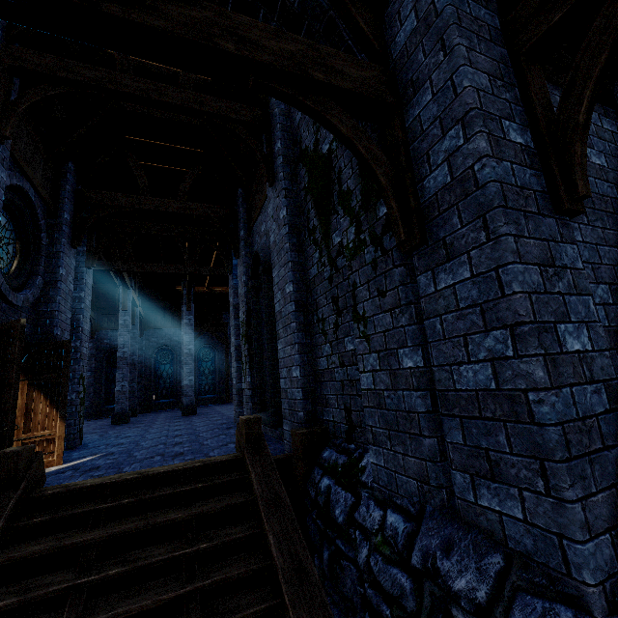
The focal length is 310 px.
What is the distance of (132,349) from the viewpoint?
1900cm

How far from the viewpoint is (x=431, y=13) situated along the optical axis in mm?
2447

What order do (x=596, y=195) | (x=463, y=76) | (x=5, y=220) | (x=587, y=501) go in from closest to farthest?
(x=587, y=501) < (x=463, y=76) < (x=596, y=195) < (x=5, y=220)

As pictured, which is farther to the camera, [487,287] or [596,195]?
[596,195]

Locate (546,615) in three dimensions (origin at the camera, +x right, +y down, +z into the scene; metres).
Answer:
(1.22, 1.58, 1.59)

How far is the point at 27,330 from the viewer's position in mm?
6672

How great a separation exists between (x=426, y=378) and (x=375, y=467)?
1.23 meters

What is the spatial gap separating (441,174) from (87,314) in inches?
428

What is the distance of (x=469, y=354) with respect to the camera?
83.6 inches

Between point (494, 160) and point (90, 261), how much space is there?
11083mm

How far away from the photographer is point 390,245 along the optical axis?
2910 millimetres

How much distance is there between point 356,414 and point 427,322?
6.56 ft

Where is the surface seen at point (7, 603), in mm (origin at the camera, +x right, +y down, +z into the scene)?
(-2705, 2635, 2770)

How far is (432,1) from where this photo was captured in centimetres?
244

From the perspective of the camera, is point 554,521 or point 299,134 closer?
point 554,521

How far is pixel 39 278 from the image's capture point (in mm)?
6969

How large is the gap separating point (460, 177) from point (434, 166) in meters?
0.30

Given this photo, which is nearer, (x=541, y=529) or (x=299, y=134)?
(x=541, y=529)

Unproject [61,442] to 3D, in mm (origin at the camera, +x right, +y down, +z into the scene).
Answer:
(-5279, 2850, 6586)

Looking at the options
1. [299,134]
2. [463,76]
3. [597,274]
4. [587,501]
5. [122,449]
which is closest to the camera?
[587,501]

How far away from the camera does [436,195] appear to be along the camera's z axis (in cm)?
239

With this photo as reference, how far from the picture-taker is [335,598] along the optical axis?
324cm

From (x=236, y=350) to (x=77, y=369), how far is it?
178 inches
